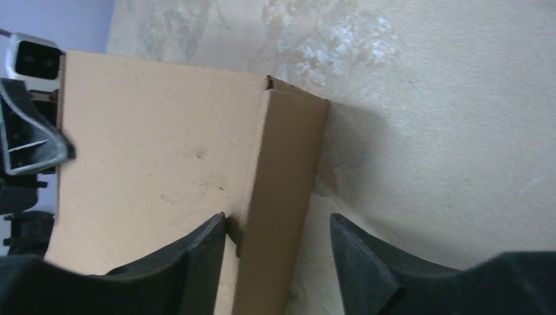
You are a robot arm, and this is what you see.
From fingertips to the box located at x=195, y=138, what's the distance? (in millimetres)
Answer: 68 mm in a straight line.
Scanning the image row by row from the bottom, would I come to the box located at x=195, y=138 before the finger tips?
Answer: No.
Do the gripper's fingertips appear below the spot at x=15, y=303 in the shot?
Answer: No.
